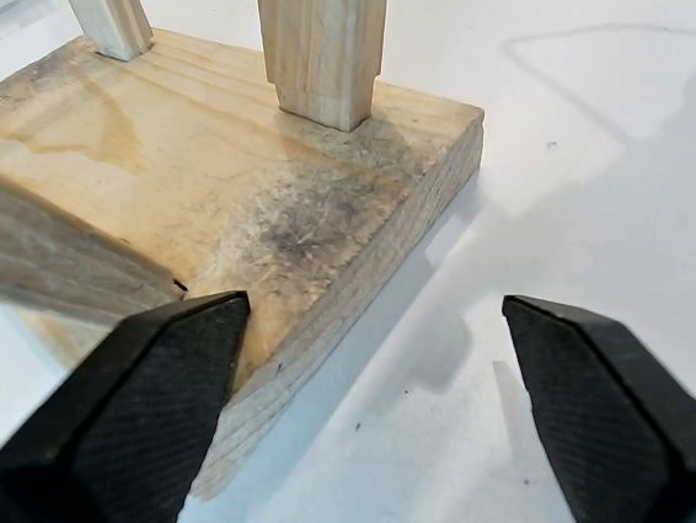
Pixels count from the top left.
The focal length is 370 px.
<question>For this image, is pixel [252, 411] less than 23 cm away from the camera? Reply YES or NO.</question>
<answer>YES</answer>
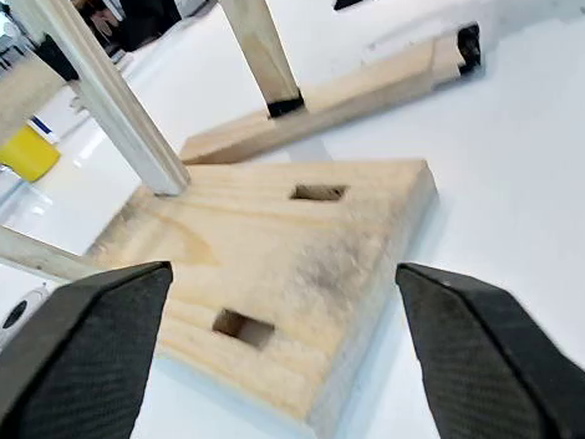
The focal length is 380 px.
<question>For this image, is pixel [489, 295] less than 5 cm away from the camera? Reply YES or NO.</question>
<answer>NO</answer>
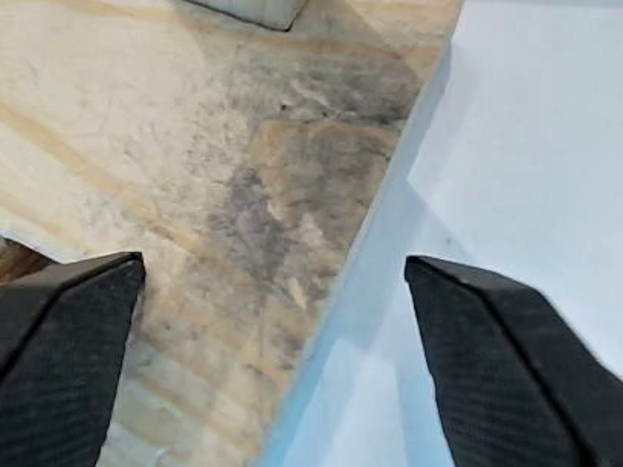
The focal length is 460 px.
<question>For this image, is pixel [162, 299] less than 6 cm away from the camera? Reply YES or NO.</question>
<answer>NO</answer>
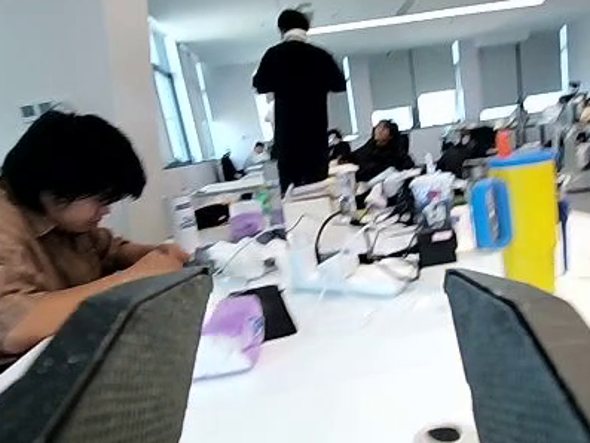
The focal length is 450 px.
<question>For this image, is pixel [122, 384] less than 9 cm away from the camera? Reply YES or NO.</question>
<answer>YES</answer>
